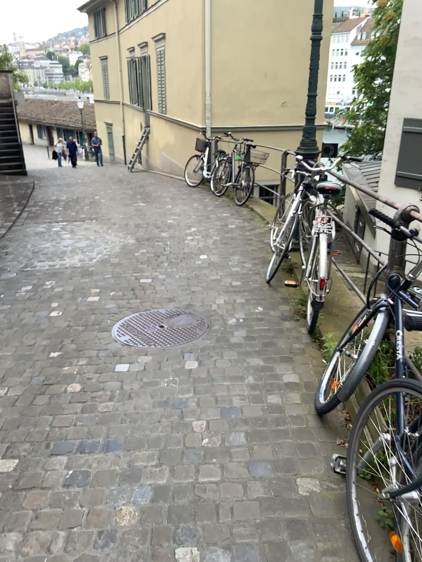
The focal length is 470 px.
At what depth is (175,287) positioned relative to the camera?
4.20 metres

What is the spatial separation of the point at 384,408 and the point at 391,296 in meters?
0.52

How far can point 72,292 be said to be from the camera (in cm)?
416

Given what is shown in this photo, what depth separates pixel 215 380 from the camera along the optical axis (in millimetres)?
2684

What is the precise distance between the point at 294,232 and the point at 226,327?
125 cm

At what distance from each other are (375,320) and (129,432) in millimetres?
1265

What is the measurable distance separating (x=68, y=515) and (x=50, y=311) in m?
2.18

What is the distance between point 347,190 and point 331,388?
134 cm

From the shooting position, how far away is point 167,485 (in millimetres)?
1919

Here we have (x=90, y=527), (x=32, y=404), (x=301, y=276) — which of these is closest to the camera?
(x=90, y=527)

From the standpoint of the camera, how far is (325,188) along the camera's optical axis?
3.17 metres

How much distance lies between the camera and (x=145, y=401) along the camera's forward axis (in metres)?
2.49

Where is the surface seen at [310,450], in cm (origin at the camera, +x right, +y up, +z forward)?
(44, -78, 209)

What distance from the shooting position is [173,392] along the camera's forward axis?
2564 mm

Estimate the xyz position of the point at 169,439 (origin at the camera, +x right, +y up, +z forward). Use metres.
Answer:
(-0.19, -0.77, 2.19)

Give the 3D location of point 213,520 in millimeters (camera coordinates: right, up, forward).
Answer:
(11, -911, 1743)

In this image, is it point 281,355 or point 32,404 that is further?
point 281,355

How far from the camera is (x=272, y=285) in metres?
4.17

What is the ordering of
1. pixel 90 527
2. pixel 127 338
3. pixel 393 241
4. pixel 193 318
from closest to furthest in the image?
pixel 90 527
pixel 393 241
pixel 127 338
pixel 193 318

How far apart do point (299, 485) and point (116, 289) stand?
2.67 metres

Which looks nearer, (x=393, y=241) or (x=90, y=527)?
(x=90, y=527)

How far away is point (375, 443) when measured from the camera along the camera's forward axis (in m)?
1.87
